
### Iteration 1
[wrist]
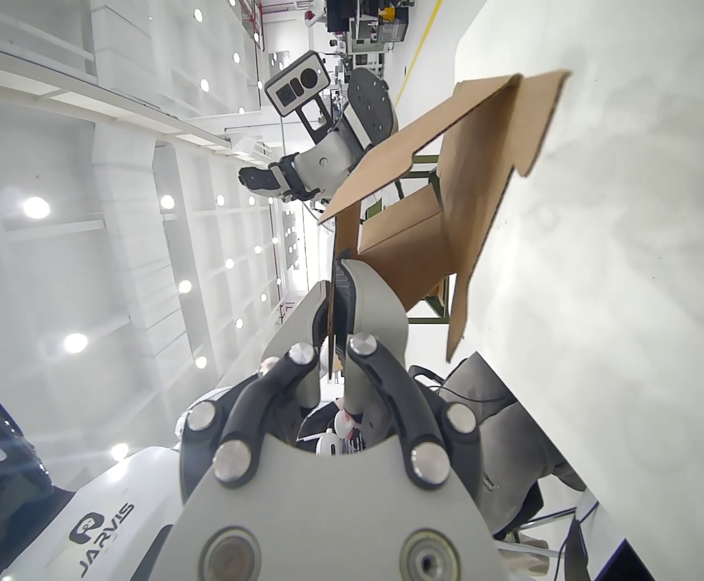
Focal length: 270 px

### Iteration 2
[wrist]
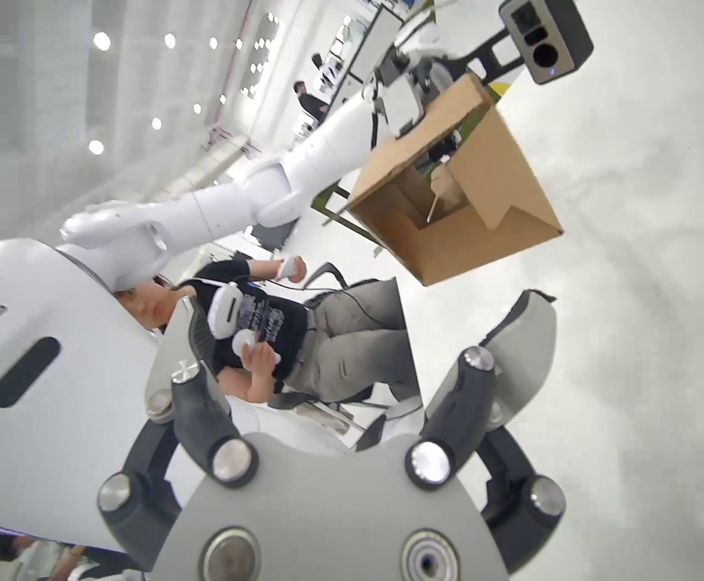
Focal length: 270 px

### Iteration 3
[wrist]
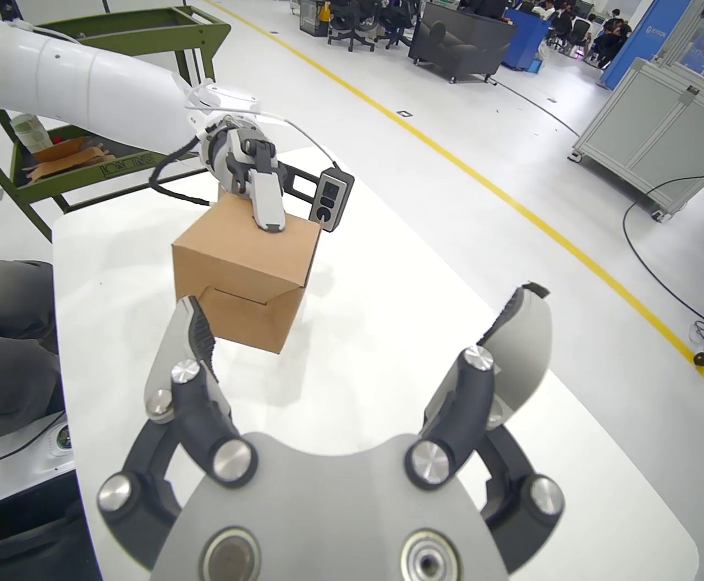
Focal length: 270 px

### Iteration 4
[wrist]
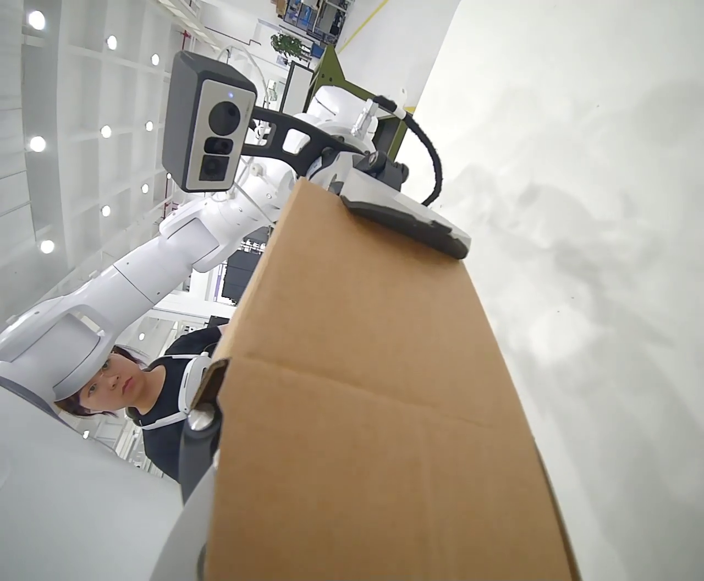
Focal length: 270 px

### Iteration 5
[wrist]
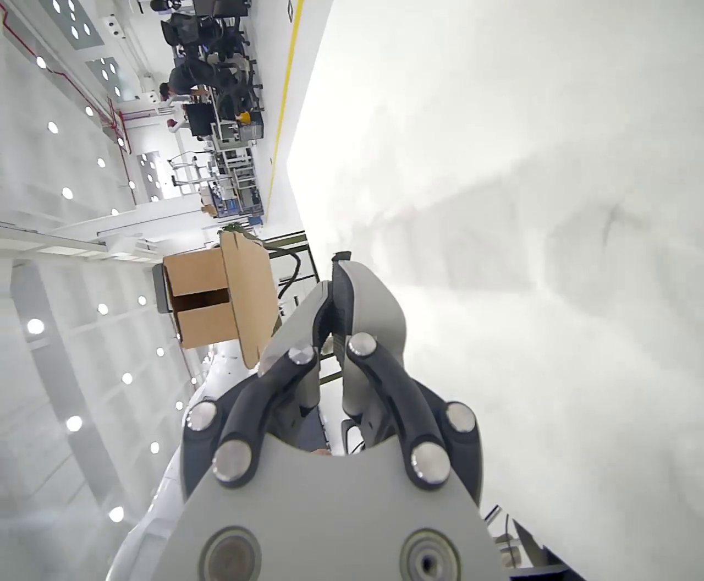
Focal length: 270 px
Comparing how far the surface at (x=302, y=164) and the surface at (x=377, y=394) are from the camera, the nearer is the surface at (x=377, y=394).
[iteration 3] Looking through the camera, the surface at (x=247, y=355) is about 14 inches away.
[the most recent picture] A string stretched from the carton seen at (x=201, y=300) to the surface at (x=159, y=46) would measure 234 inches.
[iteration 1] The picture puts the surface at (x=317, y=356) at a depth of 3 inches.
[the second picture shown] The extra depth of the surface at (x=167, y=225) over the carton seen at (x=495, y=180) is 12 inches.
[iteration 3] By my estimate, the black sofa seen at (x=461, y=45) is 87 inches from the camera.
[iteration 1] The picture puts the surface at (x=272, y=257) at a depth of 255 inches.
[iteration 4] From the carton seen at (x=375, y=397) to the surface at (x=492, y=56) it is 19 inches.
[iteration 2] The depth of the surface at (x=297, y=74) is 190 inches.
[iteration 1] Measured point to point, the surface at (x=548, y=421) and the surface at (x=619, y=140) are 12 inches apart.
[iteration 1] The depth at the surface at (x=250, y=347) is 226 inches.
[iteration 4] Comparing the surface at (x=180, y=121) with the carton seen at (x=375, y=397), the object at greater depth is the surface at (x=180, y=121).
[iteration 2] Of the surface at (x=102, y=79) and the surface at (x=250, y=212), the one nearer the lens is the surface at (x=250, y=212).
